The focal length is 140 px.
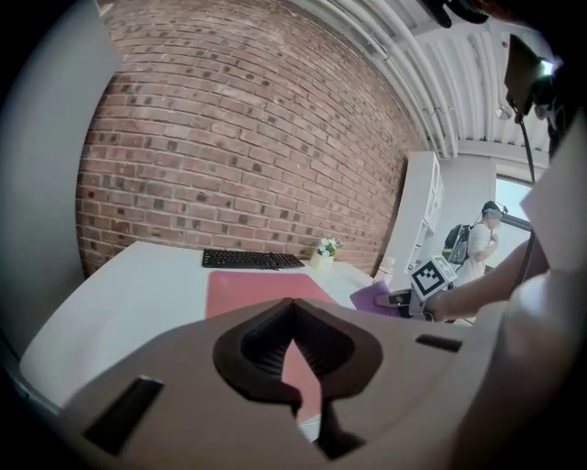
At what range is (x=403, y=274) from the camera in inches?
40.95

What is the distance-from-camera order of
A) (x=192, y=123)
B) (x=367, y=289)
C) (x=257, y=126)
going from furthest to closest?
(x=257, y=126), (x=192, y=123), (x=367, y=289)

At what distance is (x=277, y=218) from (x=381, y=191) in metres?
0.943

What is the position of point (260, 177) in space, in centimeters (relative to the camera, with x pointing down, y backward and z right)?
(-24.5, -57.9, -13.8)

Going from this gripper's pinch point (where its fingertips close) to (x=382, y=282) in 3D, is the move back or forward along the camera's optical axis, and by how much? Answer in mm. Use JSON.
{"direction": "forward", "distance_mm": 215}

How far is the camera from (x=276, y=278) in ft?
1.658

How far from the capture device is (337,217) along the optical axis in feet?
2.825

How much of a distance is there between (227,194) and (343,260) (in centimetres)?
90.6

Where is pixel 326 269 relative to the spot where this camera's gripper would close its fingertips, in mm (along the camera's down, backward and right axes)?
(140, -603, 181)

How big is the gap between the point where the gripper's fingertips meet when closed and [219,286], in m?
0.347

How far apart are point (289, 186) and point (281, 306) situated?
0.627 metres

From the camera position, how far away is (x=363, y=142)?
797mm

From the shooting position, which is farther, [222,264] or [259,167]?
[259,167]

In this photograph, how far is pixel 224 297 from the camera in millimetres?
326

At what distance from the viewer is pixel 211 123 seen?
41.9 centimetres

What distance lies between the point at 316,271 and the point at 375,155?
0.966m

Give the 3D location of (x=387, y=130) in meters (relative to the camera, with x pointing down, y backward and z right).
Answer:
(-0.885, -0.890, 0.829)

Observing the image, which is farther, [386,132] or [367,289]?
[386,132]

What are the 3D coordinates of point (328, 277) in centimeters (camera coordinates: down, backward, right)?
(21.3, -63.2, 17.8)

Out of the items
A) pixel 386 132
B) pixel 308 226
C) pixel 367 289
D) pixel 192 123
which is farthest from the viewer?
pixel 386 132

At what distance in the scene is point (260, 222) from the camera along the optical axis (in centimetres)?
63.8

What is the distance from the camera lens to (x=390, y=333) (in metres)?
0.050

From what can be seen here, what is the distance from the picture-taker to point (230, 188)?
53.7cm

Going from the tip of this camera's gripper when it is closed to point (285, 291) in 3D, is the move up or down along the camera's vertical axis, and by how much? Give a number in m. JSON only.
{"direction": "down", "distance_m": 0.141}

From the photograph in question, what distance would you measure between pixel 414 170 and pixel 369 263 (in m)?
1.034

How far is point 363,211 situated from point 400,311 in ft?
2.784

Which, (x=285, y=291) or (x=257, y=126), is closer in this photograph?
(x=285, y=291)
